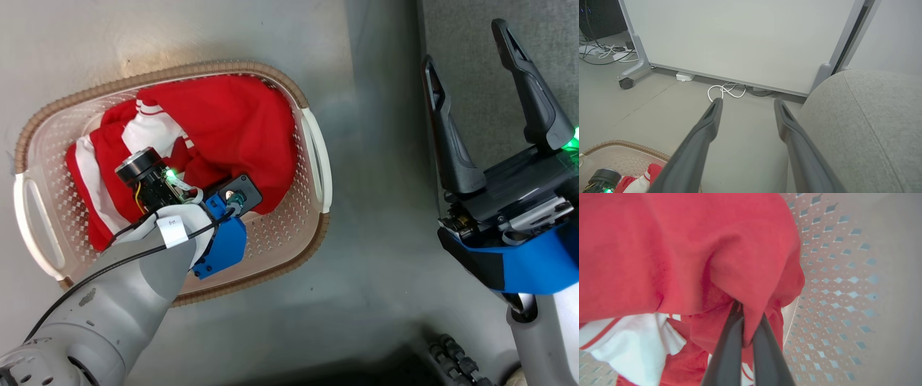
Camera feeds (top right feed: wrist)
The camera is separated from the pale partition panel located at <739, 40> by five hundred sixty-one millimetres.
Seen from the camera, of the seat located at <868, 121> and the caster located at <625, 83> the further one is the caster.
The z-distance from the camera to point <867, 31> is four hundred twenty-two millimetres.
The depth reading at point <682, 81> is seven hundred seventy-seven millimetres.
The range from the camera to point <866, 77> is two hundred fourteen millimetres.
